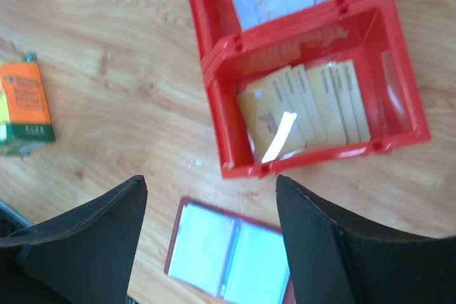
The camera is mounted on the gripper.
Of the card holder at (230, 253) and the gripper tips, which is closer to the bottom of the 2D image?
The card holder at (230, 253) is closer to the bottom edge than the gripper tips.
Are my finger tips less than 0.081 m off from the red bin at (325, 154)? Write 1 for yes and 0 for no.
0
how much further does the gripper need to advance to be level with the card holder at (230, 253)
1.1 in ahead.
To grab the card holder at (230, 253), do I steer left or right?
Right, that's it.
